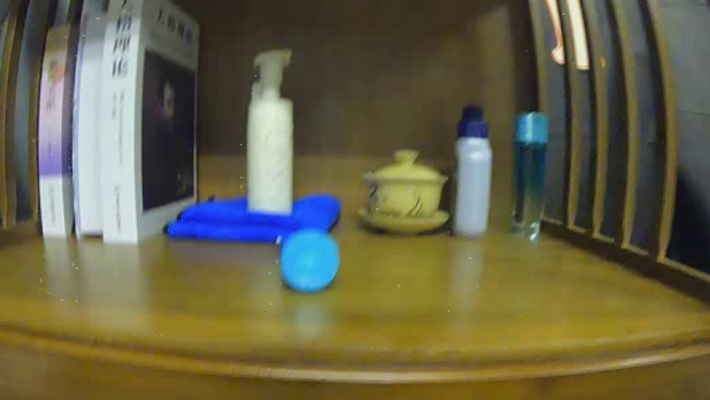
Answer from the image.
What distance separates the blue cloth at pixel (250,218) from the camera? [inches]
Around 14.2 in

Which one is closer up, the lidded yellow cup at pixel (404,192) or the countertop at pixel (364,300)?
The countertop

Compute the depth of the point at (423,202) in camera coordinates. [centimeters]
Around 39.7 cm

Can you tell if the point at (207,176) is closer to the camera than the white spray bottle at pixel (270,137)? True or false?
False

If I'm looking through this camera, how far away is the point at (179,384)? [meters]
Around 0.145 m

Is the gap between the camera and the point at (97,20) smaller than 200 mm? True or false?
False

